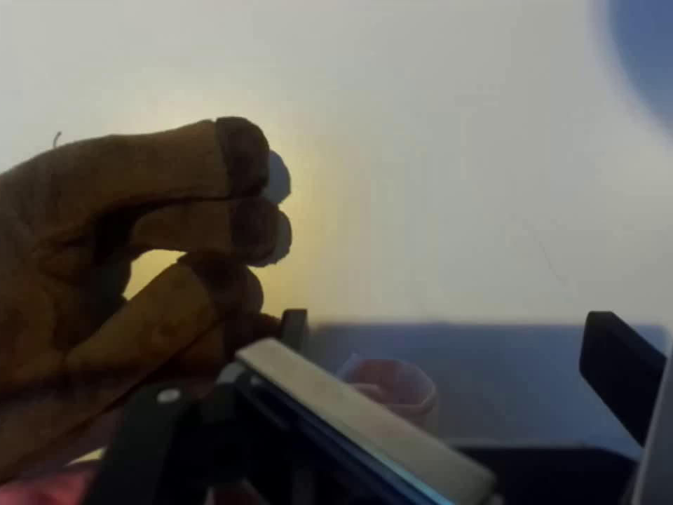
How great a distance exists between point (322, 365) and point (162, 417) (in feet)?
0.431

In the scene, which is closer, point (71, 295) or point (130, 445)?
point (130, 445)

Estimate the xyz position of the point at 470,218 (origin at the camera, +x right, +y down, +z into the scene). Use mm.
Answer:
(59, -15, 225)

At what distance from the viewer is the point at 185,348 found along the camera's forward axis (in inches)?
7.81

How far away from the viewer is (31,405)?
0.168 m

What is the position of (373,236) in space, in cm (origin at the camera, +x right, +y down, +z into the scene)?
(1.6, -0.7, 22.4)

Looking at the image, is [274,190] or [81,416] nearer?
[81,416]

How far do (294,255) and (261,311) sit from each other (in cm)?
2.8

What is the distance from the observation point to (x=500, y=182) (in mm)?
225

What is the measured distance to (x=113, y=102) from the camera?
22.1cm

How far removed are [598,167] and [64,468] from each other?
0.263m

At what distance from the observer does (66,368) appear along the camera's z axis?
0.173 m

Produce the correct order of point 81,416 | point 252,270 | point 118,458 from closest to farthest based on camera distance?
point 118,458, point 81,416, point 252,270

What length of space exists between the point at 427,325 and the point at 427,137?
8.2 cm

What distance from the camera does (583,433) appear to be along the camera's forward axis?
0.228 m

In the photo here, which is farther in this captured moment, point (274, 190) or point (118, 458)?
point (274, 190)

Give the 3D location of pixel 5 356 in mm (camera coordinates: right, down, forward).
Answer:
(-106, 34, 169)

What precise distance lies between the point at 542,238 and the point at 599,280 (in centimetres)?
3.2

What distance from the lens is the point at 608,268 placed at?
0.745ft

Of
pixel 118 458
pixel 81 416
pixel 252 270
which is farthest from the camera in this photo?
pixel 252 270

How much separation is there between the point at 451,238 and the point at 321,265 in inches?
2.29

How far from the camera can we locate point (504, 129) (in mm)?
225

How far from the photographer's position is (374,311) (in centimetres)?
22.5
